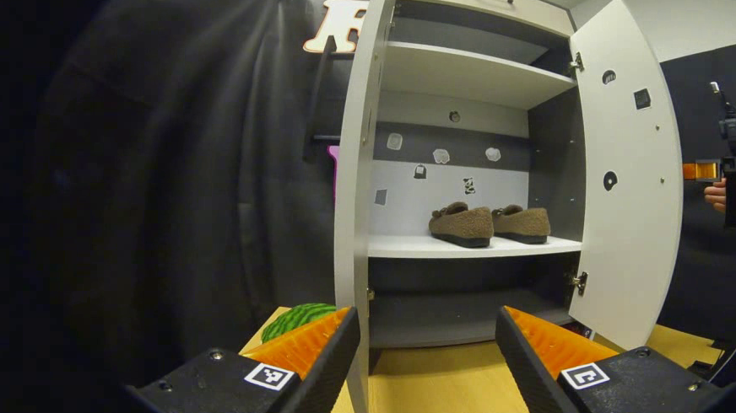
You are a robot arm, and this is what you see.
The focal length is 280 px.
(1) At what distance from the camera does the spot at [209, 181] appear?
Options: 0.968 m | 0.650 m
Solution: 0.650 m
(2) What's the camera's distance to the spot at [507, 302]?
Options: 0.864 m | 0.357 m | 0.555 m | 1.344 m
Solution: 0.555 m
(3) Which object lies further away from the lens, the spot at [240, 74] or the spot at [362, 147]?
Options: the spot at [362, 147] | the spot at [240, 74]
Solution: the spot at [240, 74]
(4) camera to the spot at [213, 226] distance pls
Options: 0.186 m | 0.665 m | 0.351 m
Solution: 0.665 m
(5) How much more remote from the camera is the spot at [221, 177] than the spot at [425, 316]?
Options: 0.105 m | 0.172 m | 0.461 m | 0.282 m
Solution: 0.172 m
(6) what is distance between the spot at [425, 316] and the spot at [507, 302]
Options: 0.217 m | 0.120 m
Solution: 0.217 m
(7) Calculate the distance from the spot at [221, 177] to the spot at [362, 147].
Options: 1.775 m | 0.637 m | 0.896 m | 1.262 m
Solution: 0.637 m
